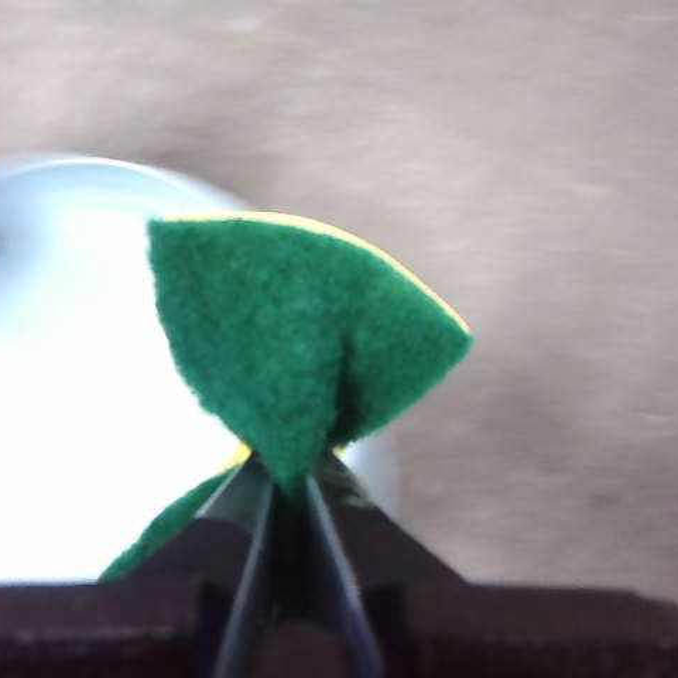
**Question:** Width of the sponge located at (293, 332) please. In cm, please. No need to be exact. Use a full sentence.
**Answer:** A grasp on the sponge located at (293, 332) requires a jaw opening of about 6 centimetres.

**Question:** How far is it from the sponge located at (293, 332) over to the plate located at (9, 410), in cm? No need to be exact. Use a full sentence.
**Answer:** A string stretched from the sponge located at (293, 332) to the plate located at (9, 410) would measure 20 centimetres.

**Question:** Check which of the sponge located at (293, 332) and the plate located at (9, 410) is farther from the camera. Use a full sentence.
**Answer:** Of the sponge located at (293, 332) and the plate located at (9, 410), the more remote from the camera is the plate.

